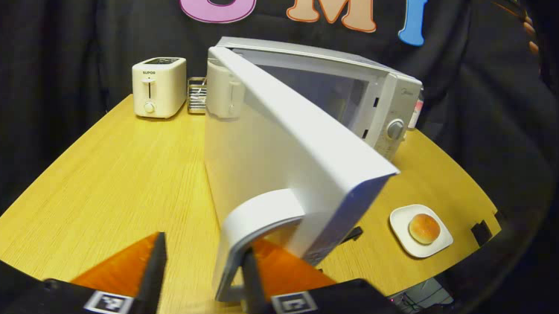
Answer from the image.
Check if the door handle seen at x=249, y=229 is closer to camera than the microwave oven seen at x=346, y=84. Yes.
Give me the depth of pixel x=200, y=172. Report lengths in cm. Approx. 43.1 cm.
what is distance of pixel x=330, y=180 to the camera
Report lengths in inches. Approx. 4.1 in.
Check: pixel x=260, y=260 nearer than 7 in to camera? Yes.
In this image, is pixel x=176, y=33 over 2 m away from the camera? No.
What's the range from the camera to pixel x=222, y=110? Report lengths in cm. Approx. 26.7 cm.
